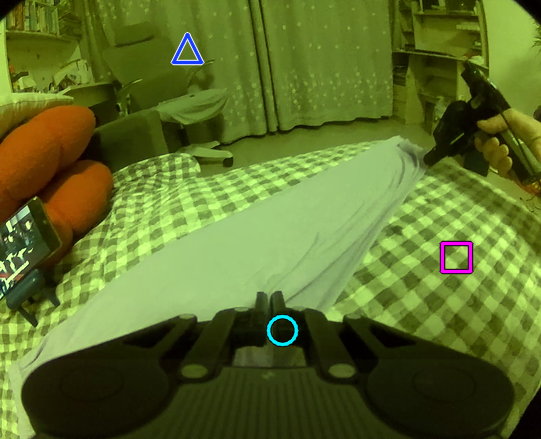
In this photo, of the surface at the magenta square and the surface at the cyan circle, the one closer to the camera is the surface at the cyan circle.
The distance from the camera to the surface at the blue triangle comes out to 132.5 centimetres.
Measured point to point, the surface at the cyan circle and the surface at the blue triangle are 191.3 centimetres apart.
